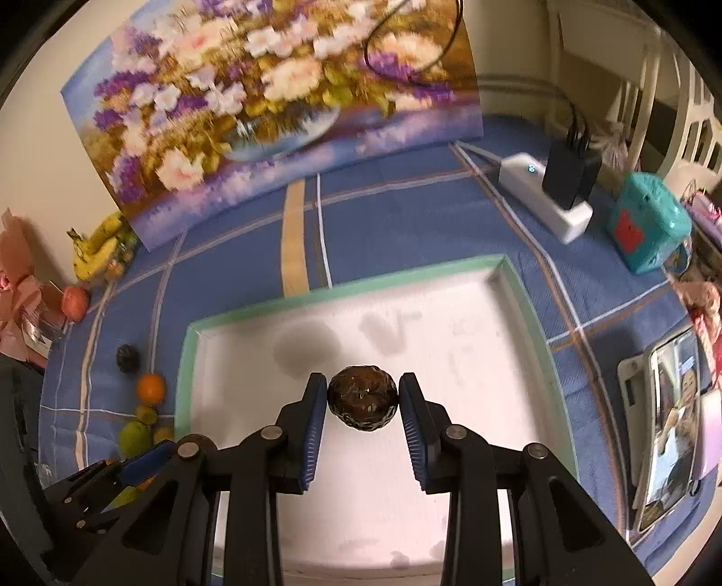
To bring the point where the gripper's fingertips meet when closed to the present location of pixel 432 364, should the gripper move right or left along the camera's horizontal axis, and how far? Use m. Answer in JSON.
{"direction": "right", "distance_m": 0.052}

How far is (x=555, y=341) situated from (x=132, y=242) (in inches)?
25.54

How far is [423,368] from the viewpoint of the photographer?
19.6 centimetres

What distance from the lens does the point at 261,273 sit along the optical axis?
0.272m

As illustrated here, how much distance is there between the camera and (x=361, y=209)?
0.287 metres

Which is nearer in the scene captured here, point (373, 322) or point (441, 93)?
point (373, 322)

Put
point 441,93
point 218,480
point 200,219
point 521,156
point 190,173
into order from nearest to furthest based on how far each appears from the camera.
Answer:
point 218,480 < point 521,156 < point 441,93 < point 190,173 < point 200,219

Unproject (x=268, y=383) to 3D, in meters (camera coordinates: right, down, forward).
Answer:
(-0.076, 0.062, 0.217)

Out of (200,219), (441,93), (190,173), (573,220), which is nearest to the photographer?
(573,220)

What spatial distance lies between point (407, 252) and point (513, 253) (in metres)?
0.100

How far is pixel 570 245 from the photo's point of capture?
0.214 m

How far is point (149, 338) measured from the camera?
278 millimetres

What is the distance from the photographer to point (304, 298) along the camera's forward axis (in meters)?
0.218

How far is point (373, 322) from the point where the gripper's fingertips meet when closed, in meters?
0.097

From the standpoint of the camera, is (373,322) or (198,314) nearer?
(373,322)

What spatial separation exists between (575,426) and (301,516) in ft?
0.703

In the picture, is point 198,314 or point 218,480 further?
point 198,314

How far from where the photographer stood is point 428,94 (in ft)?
0.893

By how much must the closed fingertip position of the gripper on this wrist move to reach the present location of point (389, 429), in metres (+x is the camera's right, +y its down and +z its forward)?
(0.020, 0.048, 0.051)

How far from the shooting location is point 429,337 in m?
0.206

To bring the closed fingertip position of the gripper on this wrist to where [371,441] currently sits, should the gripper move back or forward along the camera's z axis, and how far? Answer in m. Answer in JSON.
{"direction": "forward", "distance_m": 0.049}

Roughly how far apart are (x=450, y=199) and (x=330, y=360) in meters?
0.208

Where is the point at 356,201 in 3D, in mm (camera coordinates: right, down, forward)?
(-4, -123, 296)

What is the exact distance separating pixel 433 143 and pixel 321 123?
157mm

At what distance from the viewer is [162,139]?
0.845 ft

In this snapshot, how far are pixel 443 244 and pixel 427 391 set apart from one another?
134mm

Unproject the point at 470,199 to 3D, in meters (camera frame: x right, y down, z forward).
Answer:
(0.120, -0.120, 0.265)
